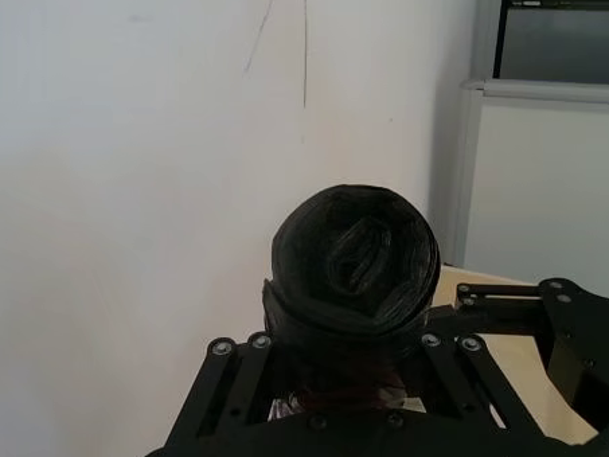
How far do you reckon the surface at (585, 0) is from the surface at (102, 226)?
1319 millimeters
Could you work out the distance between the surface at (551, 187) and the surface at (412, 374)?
879 millimeters
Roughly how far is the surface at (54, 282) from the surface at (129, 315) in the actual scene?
54 millimeters
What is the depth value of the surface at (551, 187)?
920 millimeters
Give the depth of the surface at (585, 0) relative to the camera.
1206 millimeters
